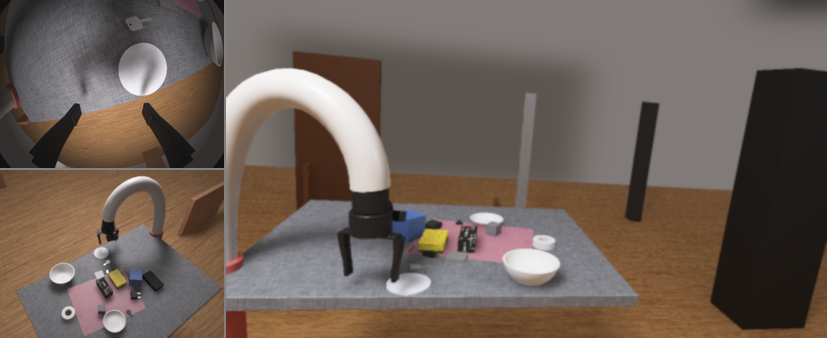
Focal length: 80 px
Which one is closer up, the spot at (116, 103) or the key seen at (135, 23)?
the key seen at (135, 23)
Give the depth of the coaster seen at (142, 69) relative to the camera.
approximately 12.2 cm
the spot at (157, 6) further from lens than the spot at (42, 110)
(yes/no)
no
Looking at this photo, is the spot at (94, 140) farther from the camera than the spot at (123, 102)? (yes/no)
yes
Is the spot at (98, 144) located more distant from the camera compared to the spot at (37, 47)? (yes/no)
yes
